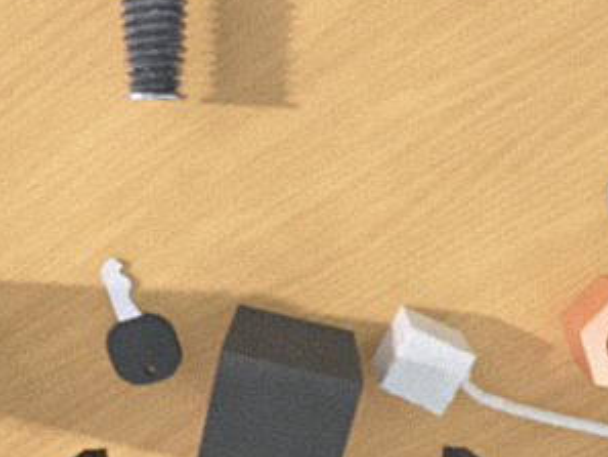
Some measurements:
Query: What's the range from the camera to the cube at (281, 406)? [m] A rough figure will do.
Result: Roughly 0.17 metres from the viewpoint.
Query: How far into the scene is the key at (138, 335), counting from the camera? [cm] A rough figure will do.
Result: Around 21 centimetres.
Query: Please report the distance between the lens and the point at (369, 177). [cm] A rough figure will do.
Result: It's roughly 20 centimetres from the lens.
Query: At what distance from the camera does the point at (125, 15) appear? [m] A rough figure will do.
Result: It's roughly 0.17 metres from the lens.
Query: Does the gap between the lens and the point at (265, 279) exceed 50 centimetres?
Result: No.
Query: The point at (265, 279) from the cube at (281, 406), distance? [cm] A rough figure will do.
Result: Looks like 5 centimetres.
